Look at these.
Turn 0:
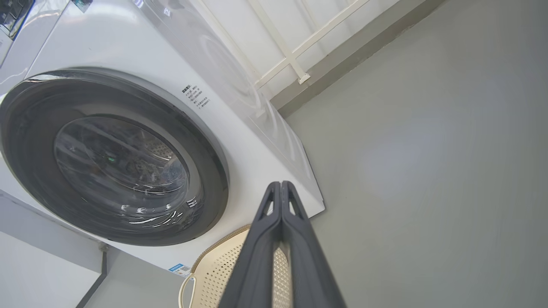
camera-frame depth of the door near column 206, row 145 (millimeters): 401
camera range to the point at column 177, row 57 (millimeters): 352
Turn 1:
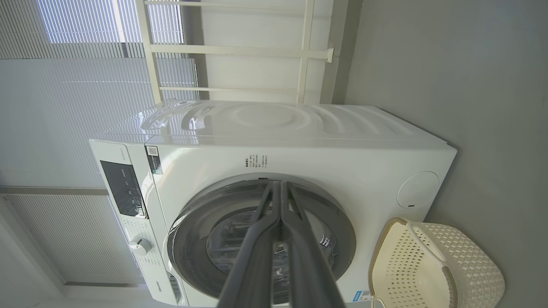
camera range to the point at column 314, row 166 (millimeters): 442
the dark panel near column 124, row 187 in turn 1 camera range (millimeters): 468
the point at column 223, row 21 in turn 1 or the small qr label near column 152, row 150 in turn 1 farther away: point at column 223, row 21 in turn 1
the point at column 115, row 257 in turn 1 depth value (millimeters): 1630
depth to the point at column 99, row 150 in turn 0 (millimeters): 472
